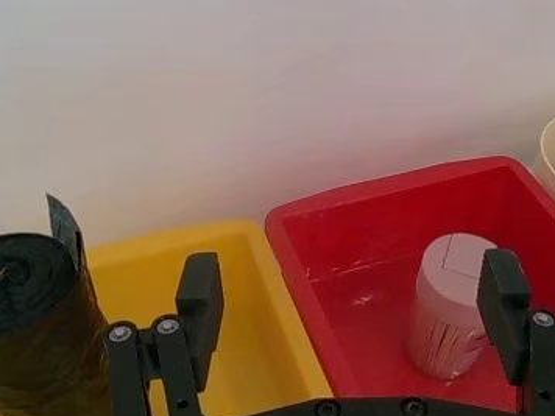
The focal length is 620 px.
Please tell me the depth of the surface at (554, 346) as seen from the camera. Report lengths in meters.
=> Roughly 0.138 m
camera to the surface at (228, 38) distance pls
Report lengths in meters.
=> Roughly 0.358 m
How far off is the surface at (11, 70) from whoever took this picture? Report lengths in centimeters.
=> Roughly 33.6 cm
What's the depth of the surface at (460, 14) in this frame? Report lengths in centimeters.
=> Roughly 39.3 cm
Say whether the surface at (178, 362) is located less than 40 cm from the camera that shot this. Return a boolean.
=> True
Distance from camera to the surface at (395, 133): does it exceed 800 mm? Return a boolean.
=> False
